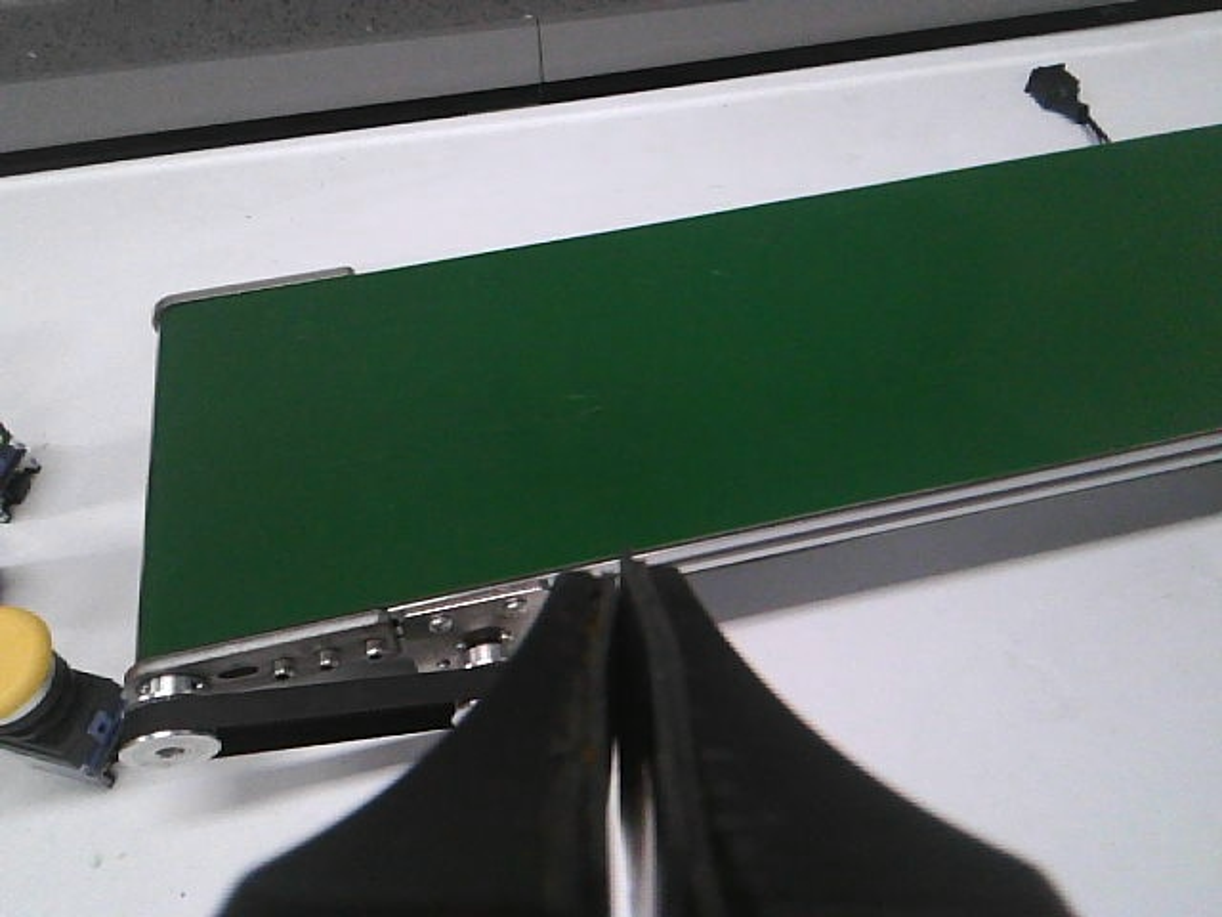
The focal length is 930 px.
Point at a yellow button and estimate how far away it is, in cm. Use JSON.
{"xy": [23, 661], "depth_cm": 28.3}
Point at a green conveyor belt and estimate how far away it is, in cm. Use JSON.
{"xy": [631, 402], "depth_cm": 34.4}
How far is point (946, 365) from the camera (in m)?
0.352
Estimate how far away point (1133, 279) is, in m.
0.375
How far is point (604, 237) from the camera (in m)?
0.393
